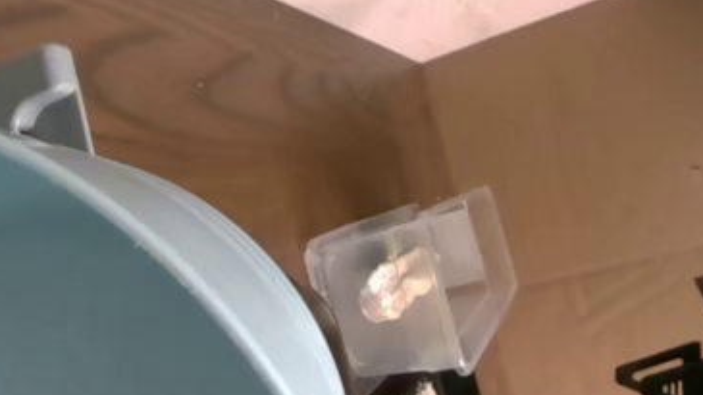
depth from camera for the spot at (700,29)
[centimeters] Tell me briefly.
About 93.6 cm.
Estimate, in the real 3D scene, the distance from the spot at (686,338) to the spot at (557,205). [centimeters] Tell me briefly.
Just about 28.4 cm.
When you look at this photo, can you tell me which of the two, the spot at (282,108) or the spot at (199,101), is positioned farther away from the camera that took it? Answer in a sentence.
My answer is the spot at (282,108).
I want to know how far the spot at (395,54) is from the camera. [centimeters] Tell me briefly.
94.3 cm, roughly.
